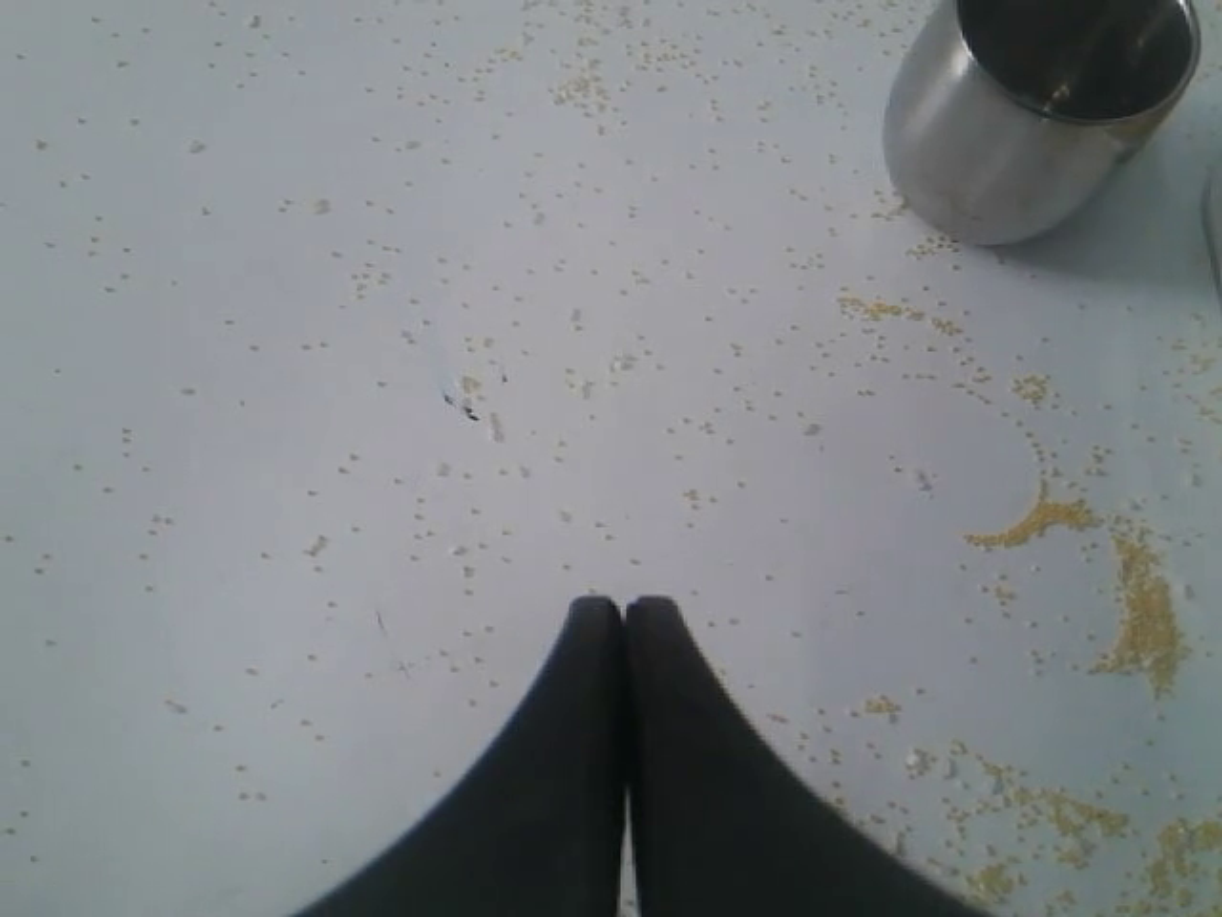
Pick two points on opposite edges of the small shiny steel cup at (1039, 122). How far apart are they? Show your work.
Real size: about 7.8 cm
Opposite edges: (884, 122), (1159, 122)
Apparent size = 1159 - 884 = 275 px
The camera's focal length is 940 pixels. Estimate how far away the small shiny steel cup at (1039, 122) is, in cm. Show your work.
Distance = focal length * real size / apparent size = 940 * 7.8 / 275 = 26.7 cm
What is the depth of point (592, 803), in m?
0.073
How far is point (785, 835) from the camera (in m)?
0.068
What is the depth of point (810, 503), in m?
0.287
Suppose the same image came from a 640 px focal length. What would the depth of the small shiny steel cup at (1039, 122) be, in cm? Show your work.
Distance = focal length * real size / apparent size = 640 * 7.8 / 275 = 18.2 cm
